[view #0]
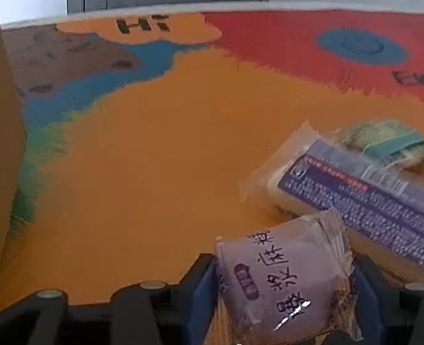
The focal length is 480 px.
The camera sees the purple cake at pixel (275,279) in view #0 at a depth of 5 inches.
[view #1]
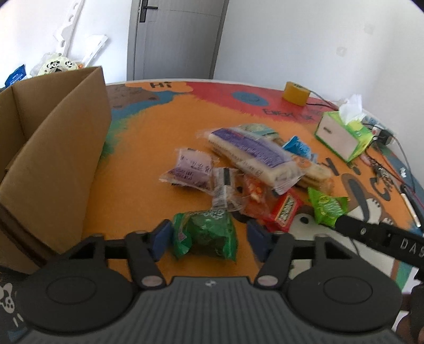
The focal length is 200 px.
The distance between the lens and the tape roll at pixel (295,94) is 19 inches.
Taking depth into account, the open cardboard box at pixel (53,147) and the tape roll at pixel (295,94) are 23 inches apart.
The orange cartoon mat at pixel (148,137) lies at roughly 10 inches from the camera.
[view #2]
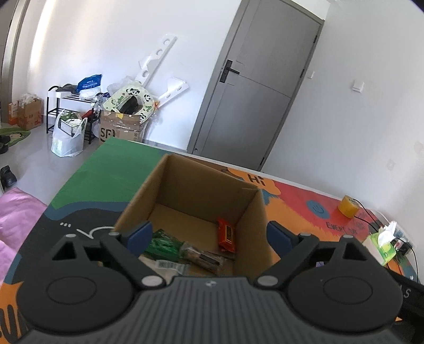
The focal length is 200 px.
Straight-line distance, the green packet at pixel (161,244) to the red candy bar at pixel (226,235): 4 inches.
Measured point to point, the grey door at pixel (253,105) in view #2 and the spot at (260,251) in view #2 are 73 inches apart.
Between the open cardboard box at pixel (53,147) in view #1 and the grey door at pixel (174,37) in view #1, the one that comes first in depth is the open cardboard box.
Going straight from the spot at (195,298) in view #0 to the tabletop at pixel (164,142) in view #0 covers 8 inches.
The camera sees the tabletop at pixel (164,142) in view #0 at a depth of 12 inches.
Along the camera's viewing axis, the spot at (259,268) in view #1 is 6 inches out.
